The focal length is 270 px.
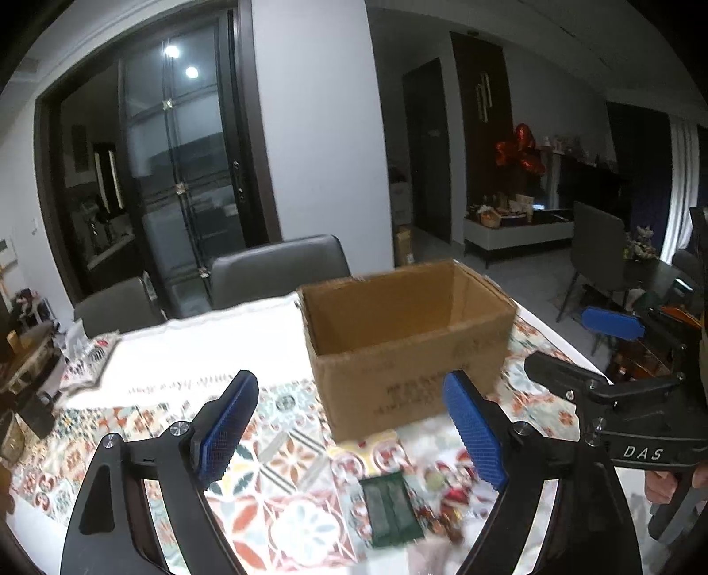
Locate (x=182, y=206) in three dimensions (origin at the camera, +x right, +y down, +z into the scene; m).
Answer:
(-0.907, -0.507, 1.199)

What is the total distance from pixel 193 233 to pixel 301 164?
2.299 ft

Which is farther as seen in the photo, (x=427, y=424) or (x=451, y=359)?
(x=427, y=424)

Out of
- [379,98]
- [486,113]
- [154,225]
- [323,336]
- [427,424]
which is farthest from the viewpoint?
[486,113]

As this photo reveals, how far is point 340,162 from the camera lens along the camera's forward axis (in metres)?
1.225

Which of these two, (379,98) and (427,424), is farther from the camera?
(379,98)

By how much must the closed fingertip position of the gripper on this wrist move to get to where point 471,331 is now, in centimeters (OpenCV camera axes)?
(12.0, -0.5, 12.0)

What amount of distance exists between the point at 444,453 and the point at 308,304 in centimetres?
25.8

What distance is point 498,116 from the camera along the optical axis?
185.6 centimetres

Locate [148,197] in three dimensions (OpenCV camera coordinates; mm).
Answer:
(-1111, -567, 1106)

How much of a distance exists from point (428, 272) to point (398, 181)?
11.234ft

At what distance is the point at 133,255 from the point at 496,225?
10.717 feet

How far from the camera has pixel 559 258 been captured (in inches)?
90.30

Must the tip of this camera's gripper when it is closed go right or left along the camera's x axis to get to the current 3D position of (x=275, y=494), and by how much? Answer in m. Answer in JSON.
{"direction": "left", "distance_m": 0.088}

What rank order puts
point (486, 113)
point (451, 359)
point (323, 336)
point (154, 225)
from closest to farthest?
1. point (451, 359)
2. point (323, 336)
3. point (154, 225)
4. point (486, 113)

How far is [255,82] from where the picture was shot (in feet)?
2.994

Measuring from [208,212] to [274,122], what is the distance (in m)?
0.585

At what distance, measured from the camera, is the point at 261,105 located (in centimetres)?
98.4

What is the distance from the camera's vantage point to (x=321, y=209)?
1.316 m

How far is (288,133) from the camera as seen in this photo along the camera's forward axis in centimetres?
108.9

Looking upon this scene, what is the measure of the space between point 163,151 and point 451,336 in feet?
5.136

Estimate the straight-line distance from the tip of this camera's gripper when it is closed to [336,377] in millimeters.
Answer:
115

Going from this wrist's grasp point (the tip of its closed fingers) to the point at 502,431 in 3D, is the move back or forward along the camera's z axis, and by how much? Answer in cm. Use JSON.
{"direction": "back", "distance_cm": 5.5}

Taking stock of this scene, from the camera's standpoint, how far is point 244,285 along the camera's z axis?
2.204ft

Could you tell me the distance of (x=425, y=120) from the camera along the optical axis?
250.6cm

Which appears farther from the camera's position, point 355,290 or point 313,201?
point 313,201

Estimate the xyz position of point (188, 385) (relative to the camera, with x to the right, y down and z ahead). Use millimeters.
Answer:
(-294, 154, 413)
